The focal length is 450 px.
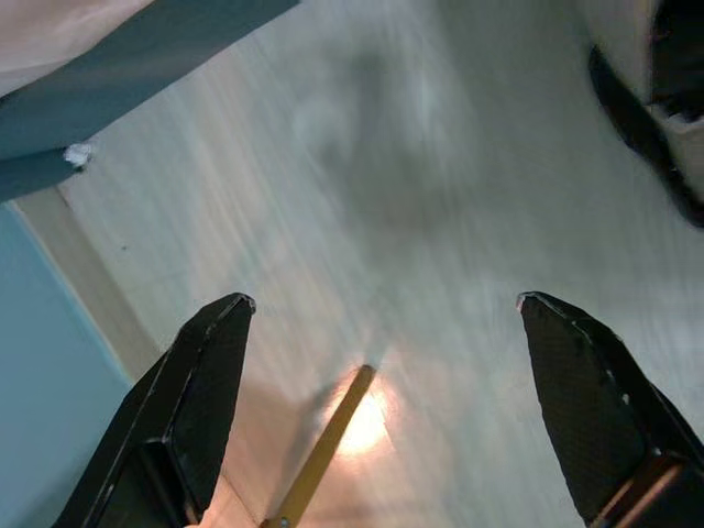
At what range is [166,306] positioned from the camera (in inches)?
28.00

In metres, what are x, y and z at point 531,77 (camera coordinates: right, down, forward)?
(0.157, -0.166, 0.399)

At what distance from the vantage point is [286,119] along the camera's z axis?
502mm

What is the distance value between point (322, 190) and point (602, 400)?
46.3 cm

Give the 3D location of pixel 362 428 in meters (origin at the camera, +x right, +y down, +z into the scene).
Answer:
(0.009, 0.239, 0.647)

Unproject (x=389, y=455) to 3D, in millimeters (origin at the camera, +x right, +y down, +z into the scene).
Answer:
(50, 283, 657)

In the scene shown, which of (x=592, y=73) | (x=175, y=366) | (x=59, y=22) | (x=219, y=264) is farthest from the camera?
(x=219, y=264)

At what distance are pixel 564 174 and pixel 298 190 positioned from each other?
0.940ft

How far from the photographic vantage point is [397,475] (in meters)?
0.675

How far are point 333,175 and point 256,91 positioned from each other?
126 mm

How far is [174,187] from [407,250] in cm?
32.6

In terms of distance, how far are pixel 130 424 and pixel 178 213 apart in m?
0.595

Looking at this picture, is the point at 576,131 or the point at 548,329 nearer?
the point at 548,329

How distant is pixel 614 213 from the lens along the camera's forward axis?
1.381ft

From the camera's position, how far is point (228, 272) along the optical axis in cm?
62.6

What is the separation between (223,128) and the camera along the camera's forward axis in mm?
535

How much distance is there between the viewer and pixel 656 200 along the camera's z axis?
404 mm

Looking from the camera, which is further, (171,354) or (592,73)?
(592,73)

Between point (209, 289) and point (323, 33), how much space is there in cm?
38.5

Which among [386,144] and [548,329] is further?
[386,144]

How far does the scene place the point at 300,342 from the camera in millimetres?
629

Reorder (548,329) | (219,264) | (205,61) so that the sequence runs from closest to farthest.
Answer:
(548,329)
(205,61)
(219,264)

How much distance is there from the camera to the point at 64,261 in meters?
0.676
